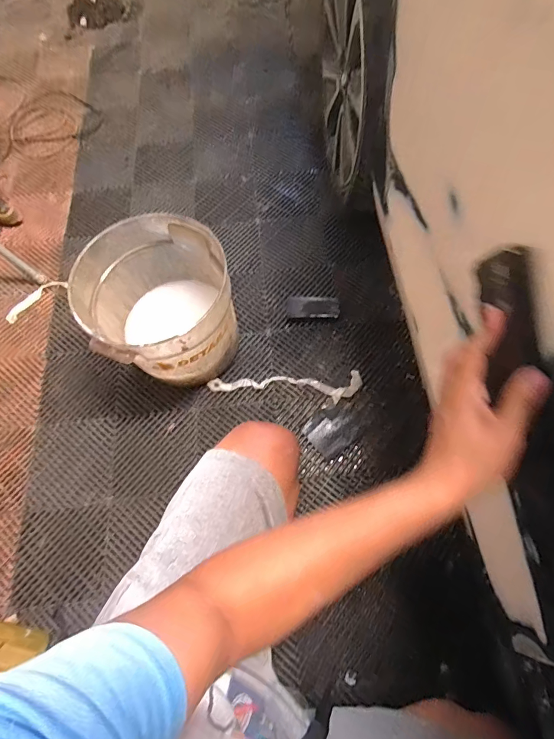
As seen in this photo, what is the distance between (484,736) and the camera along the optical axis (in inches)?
17.53

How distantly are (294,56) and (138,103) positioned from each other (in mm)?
651

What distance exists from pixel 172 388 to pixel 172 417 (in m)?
0.074

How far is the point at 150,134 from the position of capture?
1403 millimetres

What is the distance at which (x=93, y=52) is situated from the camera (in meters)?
1.598

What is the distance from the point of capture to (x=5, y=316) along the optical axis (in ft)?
3.654

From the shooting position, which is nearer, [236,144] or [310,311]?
[310,311]

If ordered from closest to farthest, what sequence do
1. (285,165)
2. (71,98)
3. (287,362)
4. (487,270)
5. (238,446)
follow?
1. (487,270)
2. (238,446)
3. (287,362)
4. (285,165)
5. (71,98)

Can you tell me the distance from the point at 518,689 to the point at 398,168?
0.794 metres

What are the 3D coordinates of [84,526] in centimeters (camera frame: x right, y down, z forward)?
(-42.8, 35.3, 88.6)

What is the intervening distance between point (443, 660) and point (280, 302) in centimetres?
90.3

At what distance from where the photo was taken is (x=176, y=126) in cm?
142.1

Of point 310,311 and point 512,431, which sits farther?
point 310,311

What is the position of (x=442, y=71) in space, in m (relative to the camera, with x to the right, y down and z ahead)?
(0.191, -0.340, 0.436)

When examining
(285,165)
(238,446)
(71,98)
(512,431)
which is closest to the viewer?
(512,431)

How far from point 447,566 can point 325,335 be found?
0.614m

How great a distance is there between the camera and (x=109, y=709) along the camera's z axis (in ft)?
0.686

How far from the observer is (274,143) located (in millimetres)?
1336

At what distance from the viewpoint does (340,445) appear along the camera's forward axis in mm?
918

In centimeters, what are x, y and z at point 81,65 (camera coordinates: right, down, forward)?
(-75.2, -117.8, 157.4)

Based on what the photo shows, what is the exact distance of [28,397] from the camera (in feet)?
3.365

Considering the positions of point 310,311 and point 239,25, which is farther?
point 239,25

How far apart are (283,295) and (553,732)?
0.998 meters
